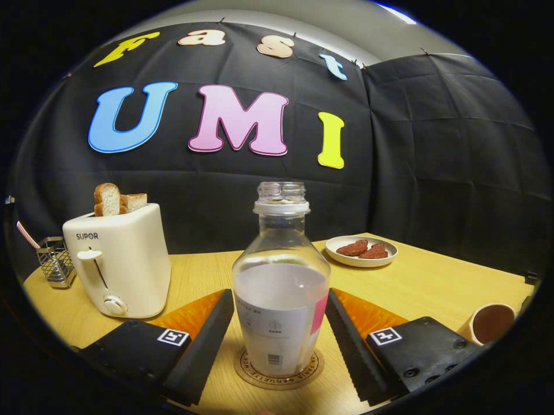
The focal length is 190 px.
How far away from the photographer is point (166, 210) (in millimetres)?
484

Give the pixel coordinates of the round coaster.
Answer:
(279, 382)

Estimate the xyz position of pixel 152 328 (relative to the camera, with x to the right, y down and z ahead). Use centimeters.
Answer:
(-6.8, 7.2, 6.2)

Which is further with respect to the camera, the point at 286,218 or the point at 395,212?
the point at 395,212

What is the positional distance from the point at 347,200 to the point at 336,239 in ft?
1.251

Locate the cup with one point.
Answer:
(491, 323)

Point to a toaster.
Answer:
[119, 268]

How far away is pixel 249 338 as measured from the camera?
103mm

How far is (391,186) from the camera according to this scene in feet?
3.163

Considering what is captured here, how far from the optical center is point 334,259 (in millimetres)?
455

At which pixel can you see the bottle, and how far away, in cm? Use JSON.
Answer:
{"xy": [281, 300], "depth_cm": 9.3}

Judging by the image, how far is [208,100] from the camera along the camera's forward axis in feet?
1.675

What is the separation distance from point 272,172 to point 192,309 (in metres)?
0.594

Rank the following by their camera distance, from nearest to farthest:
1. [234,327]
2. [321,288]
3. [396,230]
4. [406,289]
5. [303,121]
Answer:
[321,288] → [234,327] → [406,289] → [303,121] → [396,230]

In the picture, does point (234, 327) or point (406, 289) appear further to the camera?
point (406, 289)

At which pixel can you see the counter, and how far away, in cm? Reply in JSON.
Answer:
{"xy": [428, 288], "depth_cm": 25.3}

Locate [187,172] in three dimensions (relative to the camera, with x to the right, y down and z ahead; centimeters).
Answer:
(-26.4, -12.0, 50.9)

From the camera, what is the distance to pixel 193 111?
0.493 m

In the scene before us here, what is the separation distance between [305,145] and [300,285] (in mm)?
720

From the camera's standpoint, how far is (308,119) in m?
0.727

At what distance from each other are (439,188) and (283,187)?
42.02 inches

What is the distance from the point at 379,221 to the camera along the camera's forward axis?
1.003 m
